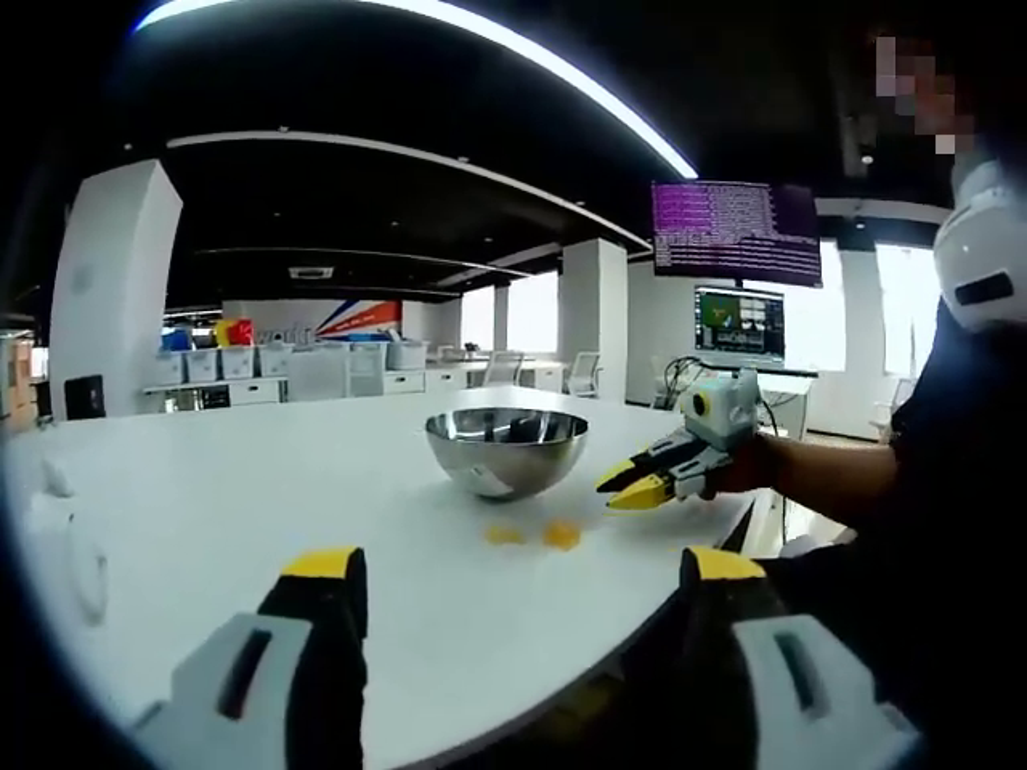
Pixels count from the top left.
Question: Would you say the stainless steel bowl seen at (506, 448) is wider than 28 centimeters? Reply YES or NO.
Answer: NO

